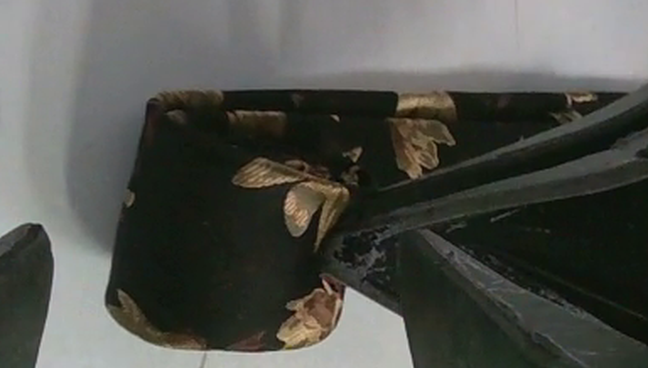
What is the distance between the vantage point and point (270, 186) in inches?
6.15

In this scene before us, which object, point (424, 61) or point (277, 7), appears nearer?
point (277, 7)

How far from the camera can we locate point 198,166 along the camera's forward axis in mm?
153

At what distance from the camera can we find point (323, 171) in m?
0.209

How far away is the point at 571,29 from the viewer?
30.0 centimetres

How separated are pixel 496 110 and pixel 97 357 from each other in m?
0.156

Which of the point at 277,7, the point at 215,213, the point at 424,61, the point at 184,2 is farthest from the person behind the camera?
the point at 424,61

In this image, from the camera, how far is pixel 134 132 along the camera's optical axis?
18.2 cm

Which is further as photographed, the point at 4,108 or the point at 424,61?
the point at 424,61

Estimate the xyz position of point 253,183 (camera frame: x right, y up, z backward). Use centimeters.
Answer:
(-1.5, 0.0, -15.5)

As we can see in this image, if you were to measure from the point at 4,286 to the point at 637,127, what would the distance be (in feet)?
0.445

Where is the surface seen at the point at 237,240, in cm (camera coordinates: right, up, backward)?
(-1.9, -1.2, -15.6)

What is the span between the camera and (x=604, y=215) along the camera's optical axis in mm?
156

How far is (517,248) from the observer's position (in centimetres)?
16.7

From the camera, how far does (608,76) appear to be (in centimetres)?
32.7

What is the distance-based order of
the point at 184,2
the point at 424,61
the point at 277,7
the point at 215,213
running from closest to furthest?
the point at 215,213 → the point at 184,2 → the point at 277,7 → the point at 424,61

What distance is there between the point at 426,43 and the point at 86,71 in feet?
0.395

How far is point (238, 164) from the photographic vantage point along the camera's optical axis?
15.5 cm

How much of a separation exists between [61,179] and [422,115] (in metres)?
0.118

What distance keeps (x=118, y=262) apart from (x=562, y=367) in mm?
105

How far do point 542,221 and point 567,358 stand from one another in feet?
0.269

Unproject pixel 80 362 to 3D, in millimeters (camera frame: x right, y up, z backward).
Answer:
(-65, -47, -186)
